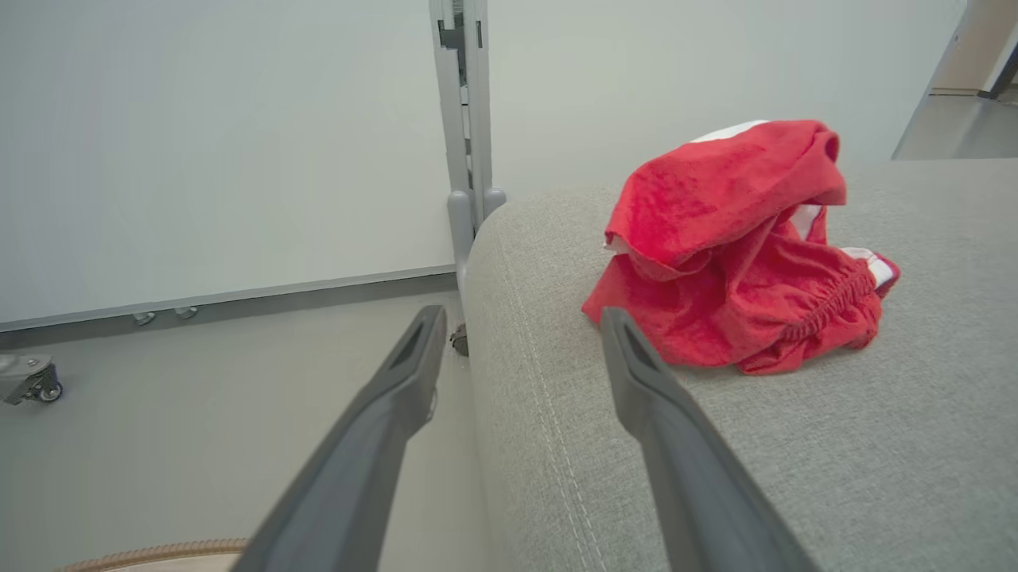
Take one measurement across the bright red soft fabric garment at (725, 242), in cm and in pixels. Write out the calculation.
Real size: about 13.2 cm
Edges: (693, 142), (767, 373)
Apparent size = sqrt((767 - 693)^2 + (373 - 142)^2) = 243 px
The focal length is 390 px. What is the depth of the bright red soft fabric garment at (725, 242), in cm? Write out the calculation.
Distance from the camera = focal length * real size / apparent size = 390 * 13.2 / 243 = 21.2 cm
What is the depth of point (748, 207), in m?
0.172
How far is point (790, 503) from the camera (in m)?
0.166
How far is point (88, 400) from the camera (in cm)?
63.9
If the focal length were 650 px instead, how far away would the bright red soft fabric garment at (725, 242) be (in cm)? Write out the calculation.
Distance from the camera = focal length * real size / apparent size = 650 * 13.2 / 243 = 35.3 cm
